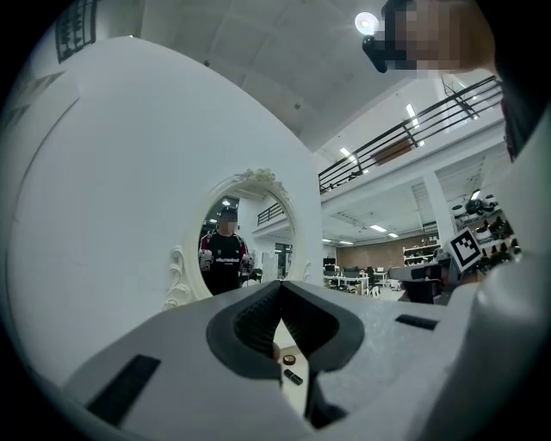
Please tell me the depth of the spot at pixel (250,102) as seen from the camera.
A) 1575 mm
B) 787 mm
B
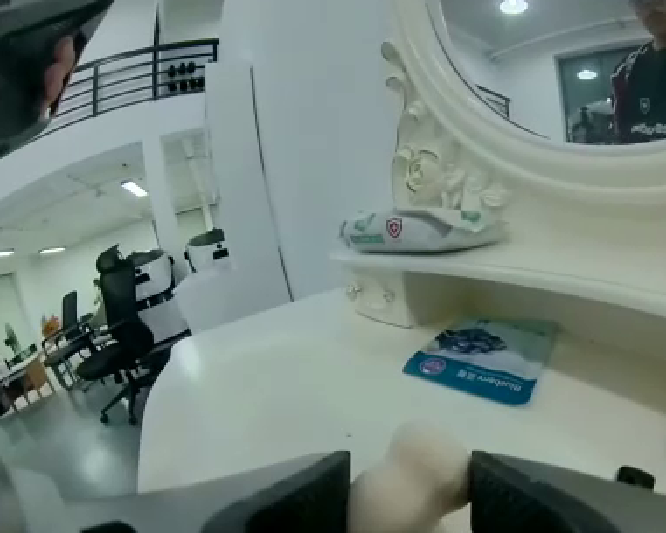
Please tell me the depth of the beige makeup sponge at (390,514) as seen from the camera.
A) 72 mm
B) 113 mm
A
